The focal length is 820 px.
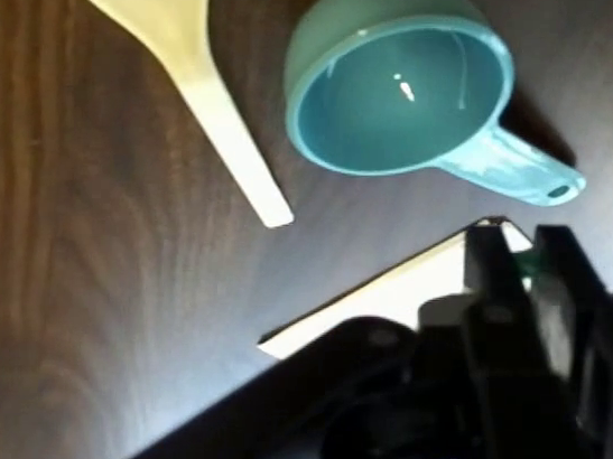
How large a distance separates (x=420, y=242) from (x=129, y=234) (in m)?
0.11

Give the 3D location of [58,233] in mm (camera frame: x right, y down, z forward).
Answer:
(-86, 1, 296)

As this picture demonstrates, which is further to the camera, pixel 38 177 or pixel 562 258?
pixel 38 177

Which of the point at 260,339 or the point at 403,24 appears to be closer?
the point at 403,24

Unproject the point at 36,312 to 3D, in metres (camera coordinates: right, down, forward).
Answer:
(-0.105, 0.032, 0.333)

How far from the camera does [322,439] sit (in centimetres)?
10.4

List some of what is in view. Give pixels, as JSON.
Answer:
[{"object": "small green bean", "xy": [530, 263]}]

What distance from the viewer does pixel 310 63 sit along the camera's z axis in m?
0.20

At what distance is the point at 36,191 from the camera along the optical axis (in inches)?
10.96

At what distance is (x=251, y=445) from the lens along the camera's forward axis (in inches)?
3.87

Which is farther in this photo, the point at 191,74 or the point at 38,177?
the point at 38,177

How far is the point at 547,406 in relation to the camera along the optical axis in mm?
97

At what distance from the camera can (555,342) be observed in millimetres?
147

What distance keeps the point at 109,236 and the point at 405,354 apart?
0.20 m

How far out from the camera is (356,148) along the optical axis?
0.24 m

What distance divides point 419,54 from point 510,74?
29 millimetres

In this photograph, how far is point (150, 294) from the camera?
33.2cm

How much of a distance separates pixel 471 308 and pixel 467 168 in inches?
5.54
